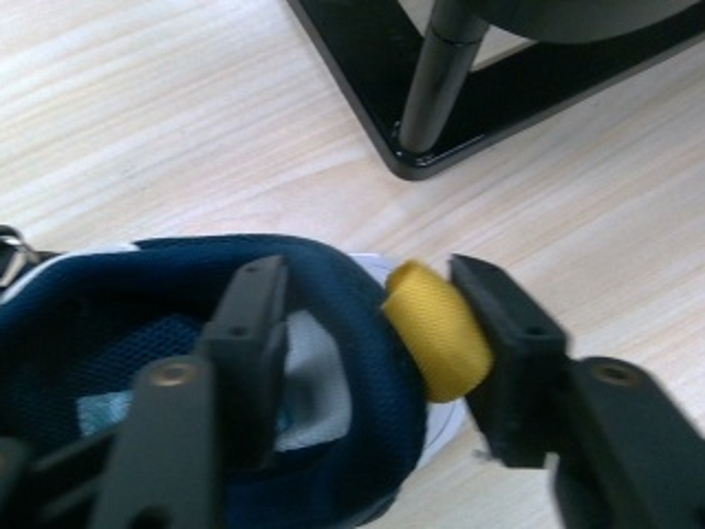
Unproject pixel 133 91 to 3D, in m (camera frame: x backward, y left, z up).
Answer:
(-0.204, 0.097, 0.076)

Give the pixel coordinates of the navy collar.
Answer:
(186, 298)

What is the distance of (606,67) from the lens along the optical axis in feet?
0.68

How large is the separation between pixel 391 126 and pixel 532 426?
5.62 inches

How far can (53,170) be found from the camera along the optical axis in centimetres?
19.3

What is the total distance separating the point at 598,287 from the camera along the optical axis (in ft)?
0.64

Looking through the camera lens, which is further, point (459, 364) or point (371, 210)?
point (371, 210)

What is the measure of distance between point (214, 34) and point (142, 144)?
0.202ft

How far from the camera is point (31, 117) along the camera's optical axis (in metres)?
0.20

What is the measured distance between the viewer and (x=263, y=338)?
0.07 meters

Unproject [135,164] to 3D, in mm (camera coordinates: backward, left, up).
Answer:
(-196, 92, 42)

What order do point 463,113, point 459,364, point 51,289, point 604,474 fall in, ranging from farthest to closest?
point 463,113
point 51,289
point 459,364
point 604,474

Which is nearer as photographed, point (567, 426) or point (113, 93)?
point (567, 426)

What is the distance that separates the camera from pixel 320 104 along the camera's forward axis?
0.21m

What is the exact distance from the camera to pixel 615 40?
210 mm

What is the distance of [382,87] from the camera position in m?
0.20

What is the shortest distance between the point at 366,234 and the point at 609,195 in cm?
10.3

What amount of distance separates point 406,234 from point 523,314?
0.383 ft
